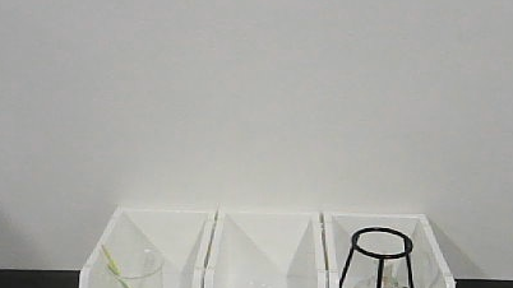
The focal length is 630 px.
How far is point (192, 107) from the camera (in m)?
0.897
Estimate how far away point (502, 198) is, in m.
0.940
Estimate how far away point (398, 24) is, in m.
0.840
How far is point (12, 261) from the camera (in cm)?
101.9
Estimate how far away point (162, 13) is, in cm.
84.6
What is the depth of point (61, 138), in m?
0.924
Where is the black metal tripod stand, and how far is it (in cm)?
(397, 252), 95.2 cm
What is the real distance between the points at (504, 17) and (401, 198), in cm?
28.4
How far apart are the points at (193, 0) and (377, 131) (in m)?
0.312
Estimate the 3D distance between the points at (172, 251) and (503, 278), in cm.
52.5
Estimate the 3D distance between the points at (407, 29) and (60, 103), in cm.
49.7
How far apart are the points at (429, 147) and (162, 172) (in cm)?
39.3
